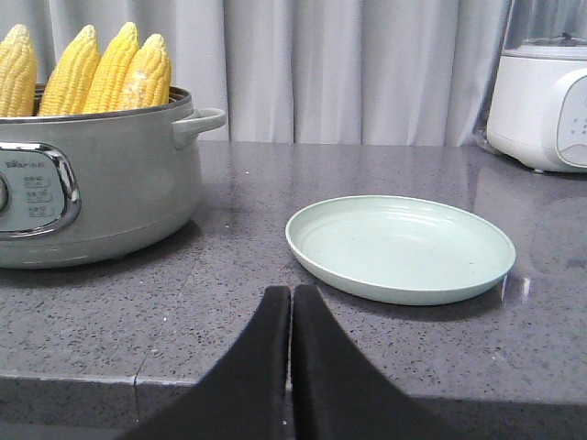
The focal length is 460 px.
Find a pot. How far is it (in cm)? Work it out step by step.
Position in the image: (98, 185)
Edges: (98, 113), (124, 254)
Span in pixels = √((124 - 98)² + (254 - 113)²) = 143 px
Actual span ≈ 12.1 cm
Distance from the camera = focal length × actual span / span in pixels = 460 × 12.1 / 143 = 38.9 cm
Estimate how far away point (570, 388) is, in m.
0.28
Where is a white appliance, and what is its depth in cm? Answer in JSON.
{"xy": [537, 123], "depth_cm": 66.2}
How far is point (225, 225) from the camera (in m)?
0.50
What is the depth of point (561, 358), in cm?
30.3
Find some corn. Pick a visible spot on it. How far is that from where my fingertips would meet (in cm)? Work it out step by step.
Where the fingertips would meet: pixel (292, 320), depth ≈ 12.0 cm
Corn: pixel (70, 80), depth ≈ 48.8 cm
Ahead = object depth - fingertip depth = 48.8 - 12.0 = 36.8 cm
Right of the fingertips ≈ -23.5 cm
Down from the fingertips ≈ -16.5 cm
Straight-line distance = √(ahead² + right² + down²) = √(36.8² + (-23.5)² + (-16.5)²) = 46.7 cm
